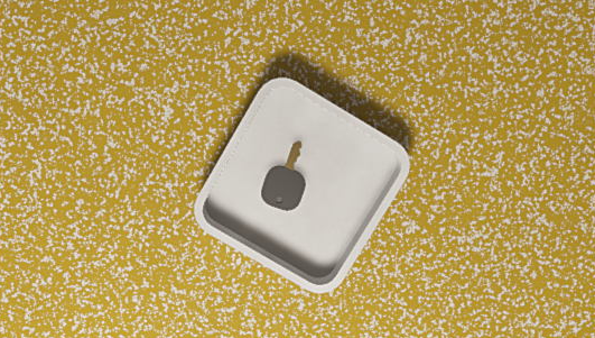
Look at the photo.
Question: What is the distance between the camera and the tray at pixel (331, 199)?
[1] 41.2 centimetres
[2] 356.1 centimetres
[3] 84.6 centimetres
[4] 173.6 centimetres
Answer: 1

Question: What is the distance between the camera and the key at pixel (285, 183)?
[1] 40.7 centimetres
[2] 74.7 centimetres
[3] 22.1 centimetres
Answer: 1

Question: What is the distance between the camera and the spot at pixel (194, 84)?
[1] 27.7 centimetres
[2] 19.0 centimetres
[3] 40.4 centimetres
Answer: 3

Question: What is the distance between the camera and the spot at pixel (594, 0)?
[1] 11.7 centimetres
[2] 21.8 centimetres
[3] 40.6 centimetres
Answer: 3

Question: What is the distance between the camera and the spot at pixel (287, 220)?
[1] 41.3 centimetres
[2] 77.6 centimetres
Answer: 1

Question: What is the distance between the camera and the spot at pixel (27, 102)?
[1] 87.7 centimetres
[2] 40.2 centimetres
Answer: 2

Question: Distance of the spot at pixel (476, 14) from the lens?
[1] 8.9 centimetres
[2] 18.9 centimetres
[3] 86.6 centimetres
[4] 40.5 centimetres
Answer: 4

